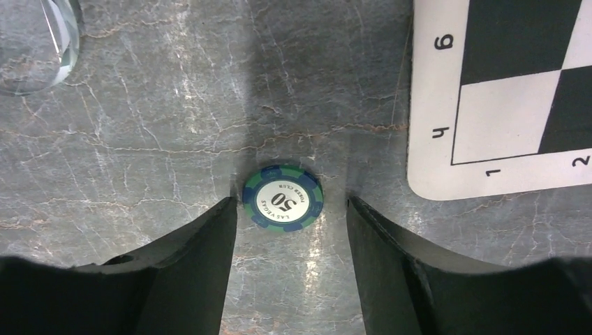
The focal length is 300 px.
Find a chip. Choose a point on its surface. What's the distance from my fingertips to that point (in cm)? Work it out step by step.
Where the fingertips would meet: pixel (291, 202), depth: about 15.0 cm
Chip: pixel (282, 192), depth: about 14.6 cm
Forward = object depth - fingertip depth = 14.6 - 15.0 = -0.4 cm
Right of the fingertips: about -0.4 cm
Down from the fingertips: about -0.5 cm
Total distance = sqrt(forward^2 + right^2 + down^2) = sqrt((-0.4)^2 + (-0.4)^2 + (-0.5)^2) = 0.8 cm
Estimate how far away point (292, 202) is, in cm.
14.9
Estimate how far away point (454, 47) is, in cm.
11.0
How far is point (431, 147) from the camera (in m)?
0.133
